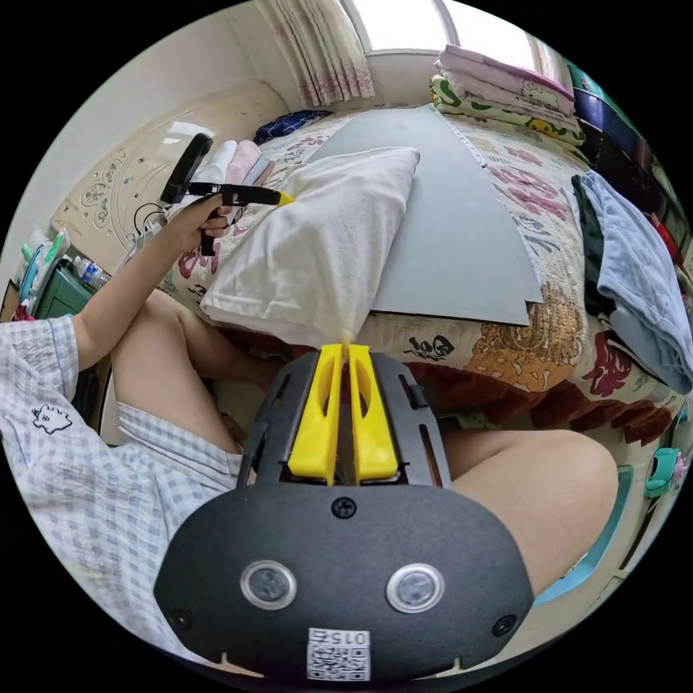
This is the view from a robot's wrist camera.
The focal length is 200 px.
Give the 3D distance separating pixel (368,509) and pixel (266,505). 0.03 m
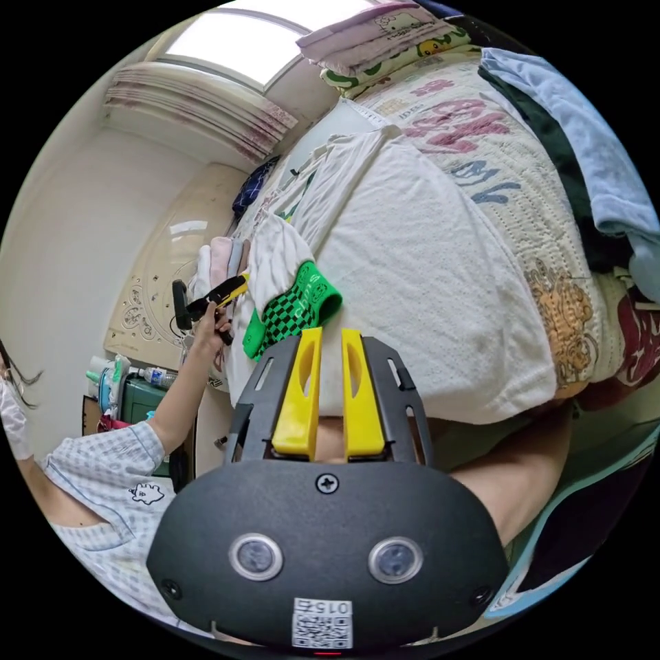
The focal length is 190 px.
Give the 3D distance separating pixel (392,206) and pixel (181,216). 2.18 m
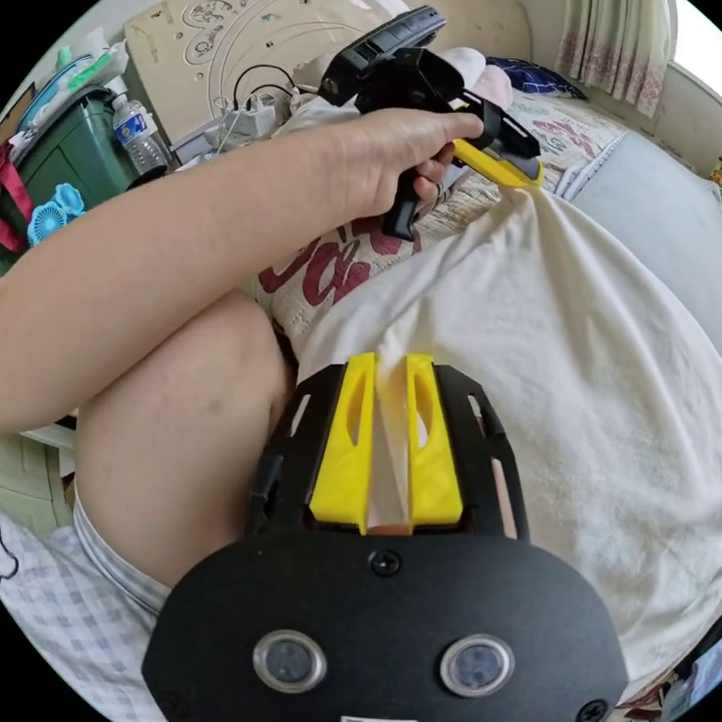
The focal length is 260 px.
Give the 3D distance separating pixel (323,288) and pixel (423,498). 0.20 m
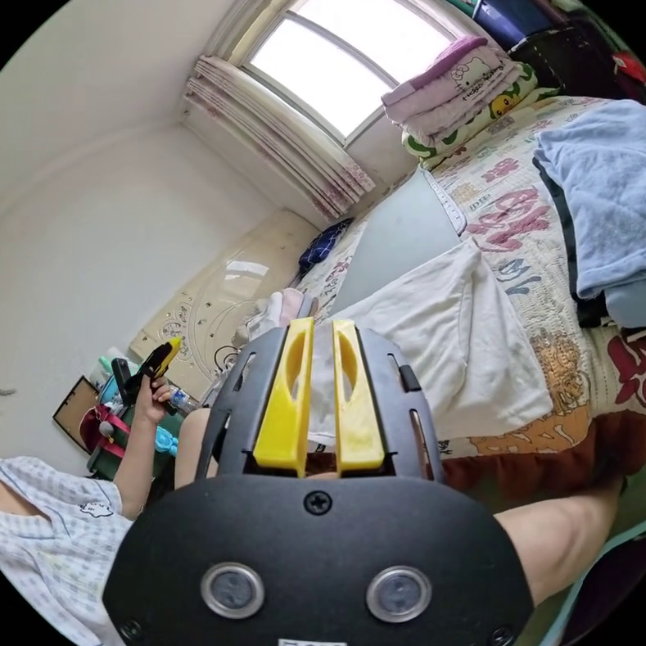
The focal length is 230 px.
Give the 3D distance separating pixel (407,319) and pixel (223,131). 3.40 m
